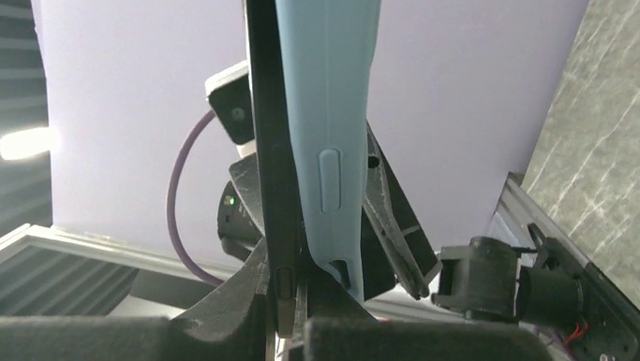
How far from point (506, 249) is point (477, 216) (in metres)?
0.320

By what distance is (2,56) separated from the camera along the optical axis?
2167 mm

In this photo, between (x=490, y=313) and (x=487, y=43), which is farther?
(x=487, y=43)

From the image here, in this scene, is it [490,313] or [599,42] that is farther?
[599,42]

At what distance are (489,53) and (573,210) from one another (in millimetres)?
275

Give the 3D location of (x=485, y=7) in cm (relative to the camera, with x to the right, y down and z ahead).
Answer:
(24.6, -25.8, 61.7)

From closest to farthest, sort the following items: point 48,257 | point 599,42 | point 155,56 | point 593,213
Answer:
point 593,213
point 599,42
point 155,56
point 48,257

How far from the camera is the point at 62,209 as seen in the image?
2.716 feet

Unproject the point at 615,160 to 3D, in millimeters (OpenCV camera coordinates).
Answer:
(316, -21, 442)

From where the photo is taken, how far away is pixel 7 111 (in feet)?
7.345

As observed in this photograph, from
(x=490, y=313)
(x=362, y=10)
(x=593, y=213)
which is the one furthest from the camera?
(x=593, y=213)

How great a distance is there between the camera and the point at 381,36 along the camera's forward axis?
64.9 cm

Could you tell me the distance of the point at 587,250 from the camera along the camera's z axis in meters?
0.455

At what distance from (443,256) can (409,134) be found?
0.299m

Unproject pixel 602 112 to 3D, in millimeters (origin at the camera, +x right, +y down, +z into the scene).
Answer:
(329, -79, 483)

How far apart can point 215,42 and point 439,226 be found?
1.672 ft

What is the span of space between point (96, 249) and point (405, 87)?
2.237 ft

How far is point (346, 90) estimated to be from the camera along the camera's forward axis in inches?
2.77

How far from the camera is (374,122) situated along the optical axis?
0.696 meters

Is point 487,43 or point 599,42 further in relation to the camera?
point 487,43

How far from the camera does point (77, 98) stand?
74.3 centimetres

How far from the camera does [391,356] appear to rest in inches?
1.24

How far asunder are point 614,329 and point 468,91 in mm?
403
